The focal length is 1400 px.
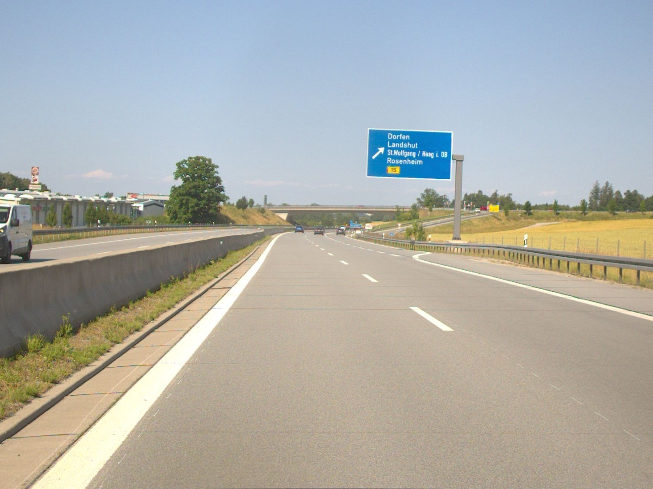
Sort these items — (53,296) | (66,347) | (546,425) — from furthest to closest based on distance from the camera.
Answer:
(53,296), (66,347), (546,425)

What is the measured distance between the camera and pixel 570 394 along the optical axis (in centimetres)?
1267

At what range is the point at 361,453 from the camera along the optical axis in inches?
371

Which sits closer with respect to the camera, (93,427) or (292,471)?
(292,471)

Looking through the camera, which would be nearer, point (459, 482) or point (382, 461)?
point (459, 482)

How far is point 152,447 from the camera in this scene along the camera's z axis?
956 cm

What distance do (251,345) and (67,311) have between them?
7.95ft

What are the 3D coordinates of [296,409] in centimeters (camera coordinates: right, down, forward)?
(-24, 135, 1149)

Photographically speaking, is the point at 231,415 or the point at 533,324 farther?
the point at 533,324

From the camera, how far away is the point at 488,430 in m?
10.5

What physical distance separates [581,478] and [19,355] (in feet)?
24.6

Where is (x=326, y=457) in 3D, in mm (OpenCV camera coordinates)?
(-2, 1386, 9138)

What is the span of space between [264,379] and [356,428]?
10.9ft

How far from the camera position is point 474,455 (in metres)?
9.33

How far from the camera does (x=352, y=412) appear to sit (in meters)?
11.4

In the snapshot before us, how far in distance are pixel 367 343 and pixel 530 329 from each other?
11.5ft

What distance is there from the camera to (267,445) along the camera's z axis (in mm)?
9639

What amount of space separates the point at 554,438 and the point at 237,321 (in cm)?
1204

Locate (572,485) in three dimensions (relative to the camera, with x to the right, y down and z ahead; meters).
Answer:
(1.45, 1.41, 8.24)

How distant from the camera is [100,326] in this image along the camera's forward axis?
19.0 metres

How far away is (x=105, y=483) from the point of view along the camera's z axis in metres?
8.23

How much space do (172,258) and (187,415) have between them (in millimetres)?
20945

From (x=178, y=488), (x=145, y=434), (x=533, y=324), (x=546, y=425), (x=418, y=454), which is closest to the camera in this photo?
(x=178, y=488)
